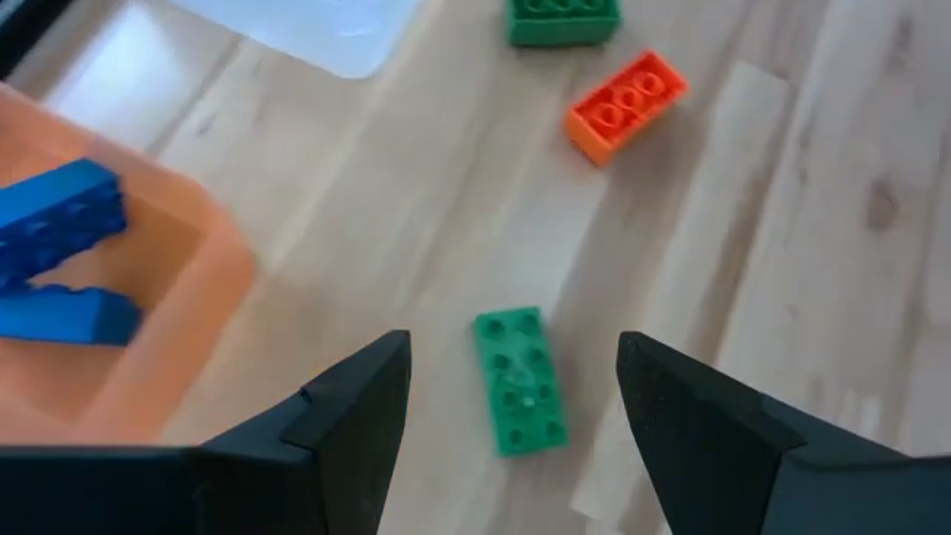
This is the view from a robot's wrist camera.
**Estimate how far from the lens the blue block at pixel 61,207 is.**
About 19.9 centimetres.

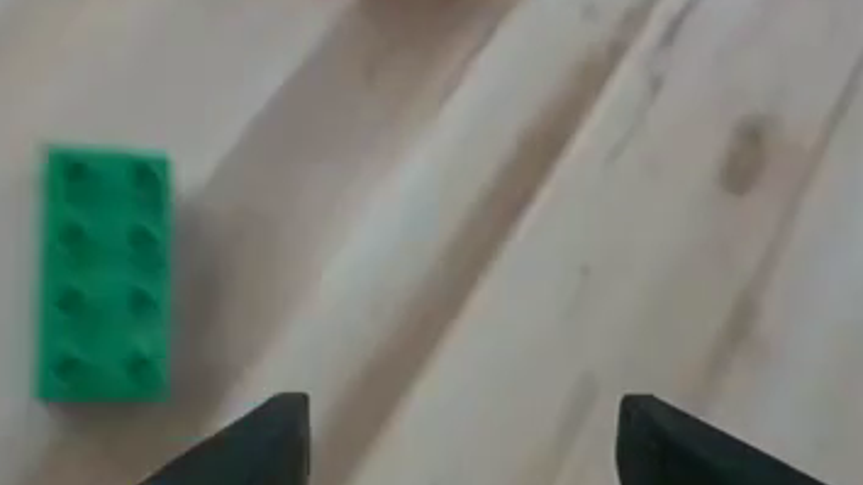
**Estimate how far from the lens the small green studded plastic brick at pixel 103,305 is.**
About 19.6 centimetres.

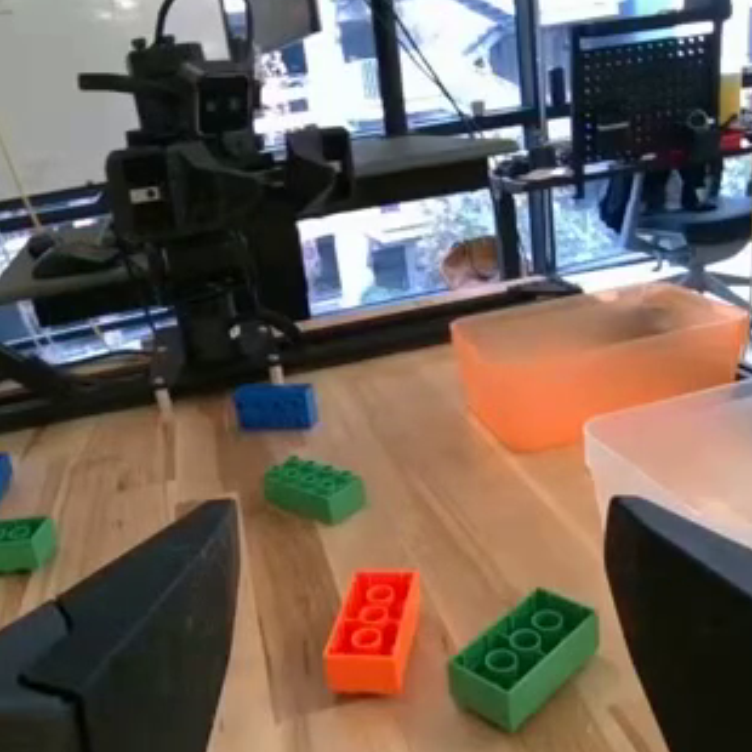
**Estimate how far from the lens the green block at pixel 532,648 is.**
About 32.6 centimetres.

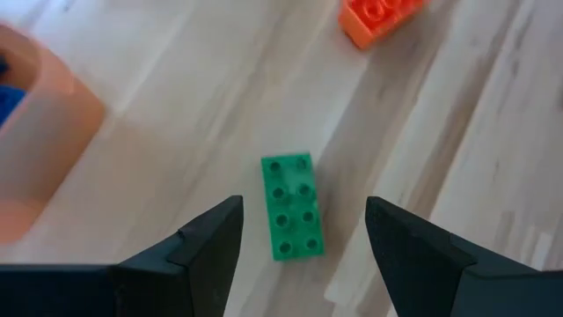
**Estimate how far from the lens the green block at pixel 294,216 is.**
About 17.2 centimetres.

